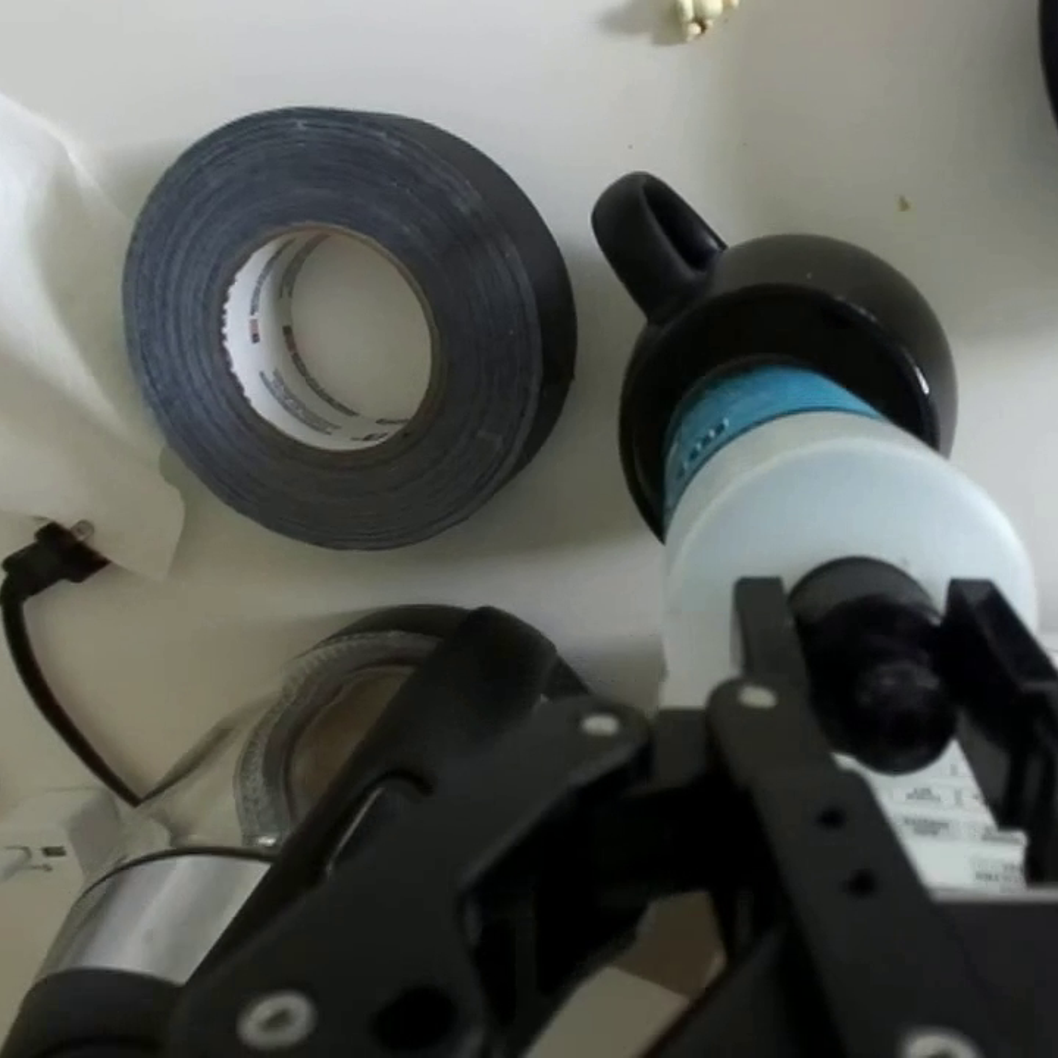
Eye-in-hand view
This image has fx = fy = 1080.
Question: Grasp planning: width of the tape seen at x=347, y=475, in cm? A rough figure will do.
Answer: Approximately 16 cm

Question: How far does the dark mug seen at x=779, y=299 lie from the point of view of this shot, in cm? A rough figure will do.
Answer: Approximately 29 cm

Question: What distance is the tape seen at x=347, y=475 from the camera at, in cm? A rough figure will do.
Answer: Approximately 39 cm

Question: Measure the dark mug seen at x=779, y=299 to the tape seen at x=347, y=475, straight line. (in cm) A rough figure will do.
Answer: Approximately 18 cm

